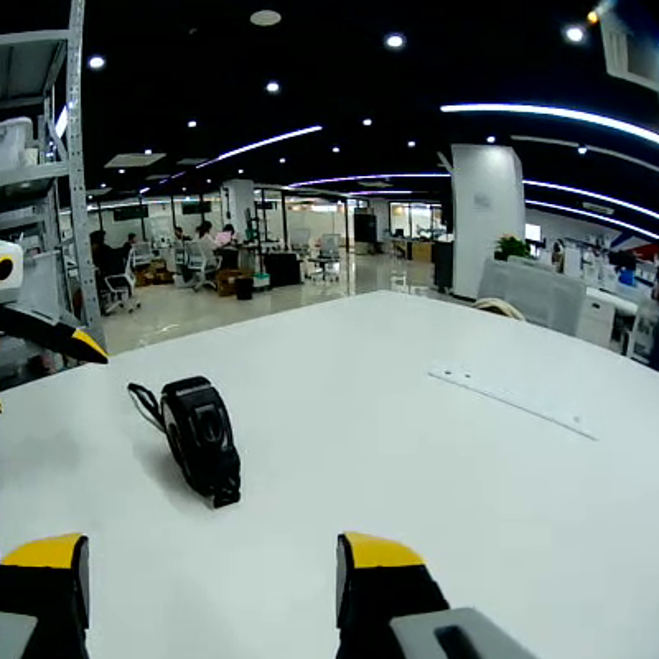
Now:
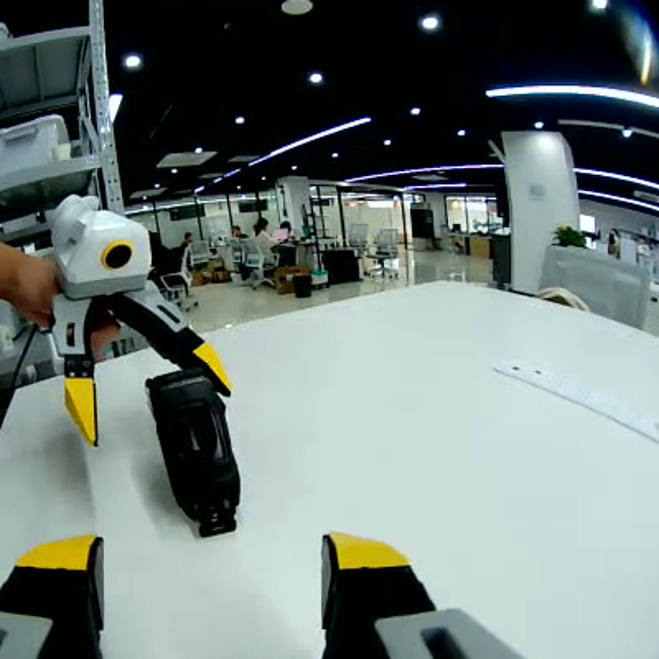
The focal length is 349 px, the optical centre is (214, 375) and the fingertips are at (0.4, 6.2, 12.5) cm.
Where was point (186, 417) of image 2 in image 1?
[202, 416]
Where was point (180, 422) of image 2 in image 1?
[197, 420]
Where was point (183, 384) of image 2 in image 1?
[195, 390]
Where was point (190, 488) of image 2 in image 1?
[203, 470]
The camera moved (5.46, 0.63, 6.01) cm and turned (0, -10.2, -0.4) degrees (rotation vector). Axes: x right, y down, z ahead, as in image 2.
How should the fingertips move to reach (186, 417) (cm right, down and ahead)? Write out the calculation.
Match in image 1: (202, 416)
Lens distortion: small
Without the rotation = (202, 416) rotated by (0, 10.2, 0.4) degrees = (264, 417)
Disparity in x = 264 - 186 = 78 px
Pixels from centre = 264 - 214 = 50 px
Depth = (focal length * move right - pixels from centre * move ahead) / disparity = (349 * 5.46 - 50 * 6.01) / 78 = (1905.54 - 300.5) / 78 = 1605.04 / 78 = 20.6 cm
Right of the camera = (x - centre x) * depth / focal length = (186 - 214) * 20.6 / 349 = -1.7 cm
Down from the camera = (y - centre y) * depth / focal length = (417 - 375) * 20.6 / 349 = 2.5 cm
From the fingertips = (right, down, depth) - fingertips = (-1.7, 2.5, 20.6) - (0.4, 6.2, 12.5) = (-2.1, -3.7, 8.1) cm
If I closed now, would that point be between the fingertips? no
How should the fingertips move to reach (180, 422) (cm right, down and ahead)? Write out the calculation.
Match in image 1: (197, 420)
Lens distortion: small
Without the rotation = (197, 420) rotated by (0, 10.2, 0.4) degrees = (259, 420)
Disparity in x = 259 - 180 = 79 px
Pixels from centre = 259 - 214 = 45 px
Depth = (focal length * move right - pixels from centre * move ahead) / disparity = (349 * 5.46 - 45 * 6.01) / 79 = (1905.54 - 270.45) / 79 = 1635.09 / 79 = 20.7 cm
Right of the camera = (x - centre x) * depth / focal length = (180 - 214) * 20.7 / 349 = -2.0 cm
Down from the camera = (y - centre y) * depth / focal length = (422 - 375) * 20.7 / 349 = 2.8 cm
From the fingertips = (right, down, depth) - fingertips = (-2.0, 2.8, 20.7) - (0.4, 6.2, 12.5) = (-2.4, -3.4, 8.2) cm
If I closed now, would that point be between the fingertips? no
